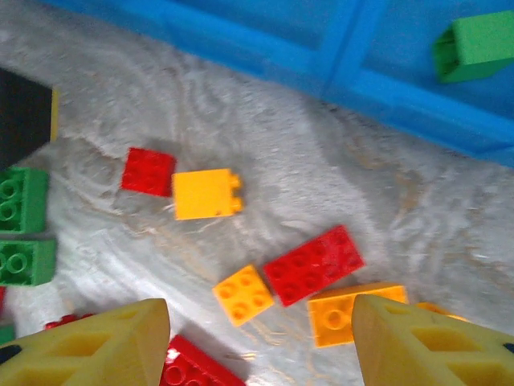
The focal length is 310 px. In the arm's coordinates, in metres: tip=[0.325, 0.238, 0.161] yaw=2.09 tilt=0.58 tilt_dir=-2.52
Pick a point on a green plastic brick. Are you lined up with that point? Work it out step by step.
Green plastic brick: at (473, 48)
Spot straight below the gripper: (272, 268)
Offset right in the image ≈ 0.135 m
Offset up in the image ≈ 0.140 m
Image right, in the arm's axes = (cos(yaw), sin(yaw)) = (cos(2.09), sin(2.09)) = (-0.496, 0.868)
Image up, in the arm's axes = (-sin(yaw), cos(yaw)) = (-0.868, -0.496)
Move = offset right × image right + offset up × image up = 0.135 × (-0.496, 0.868) + 0.140 × (-0.868, -0.496) = (-0.188, 0.048) m
Target = tip + move = (0.325, 0.238) + (-0.188, 0.048) = (0.137, 0.286) m
Length of the move = √((-0.188)² + 0.048²) = 0.194 m
Lined up (within 0.02 m)? 0.194 ≥ 0.02, so no
